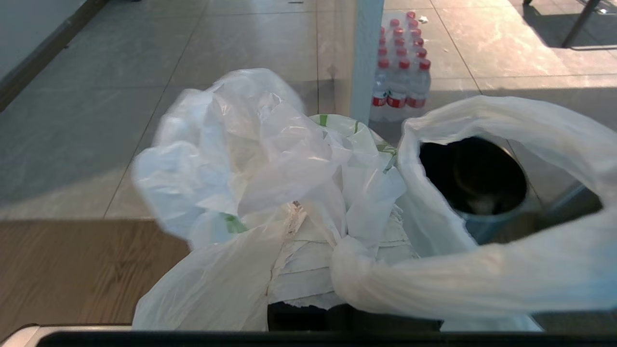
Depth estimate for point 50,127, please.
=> 1.13 m
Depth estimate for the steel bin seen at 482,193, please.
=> 0.66 m
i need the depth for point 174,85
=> 1.27 m
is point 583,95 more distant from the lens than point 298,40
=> nope
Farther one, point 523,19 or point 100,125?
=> point 523,19
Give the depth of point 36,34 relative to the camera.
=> 1.36 m
